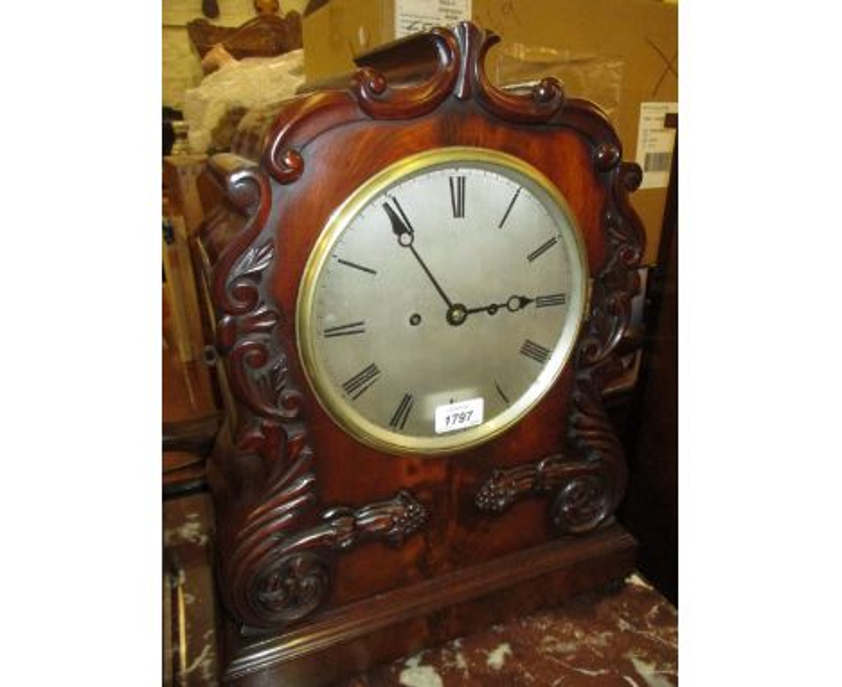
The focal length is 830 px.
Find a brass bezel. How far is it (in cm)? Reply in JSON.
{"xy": [324, 250], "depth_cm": 48.0}
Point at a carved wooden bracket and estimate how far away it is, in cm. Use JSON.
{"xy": [276, 436], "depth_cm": 50.6}
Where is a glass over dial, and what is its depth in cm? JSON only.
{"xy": [441, 299], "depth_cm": 52.1}
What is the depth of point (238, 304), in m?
0.472
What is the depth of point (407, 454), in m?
0.540
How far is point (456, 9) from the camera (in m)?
0.754
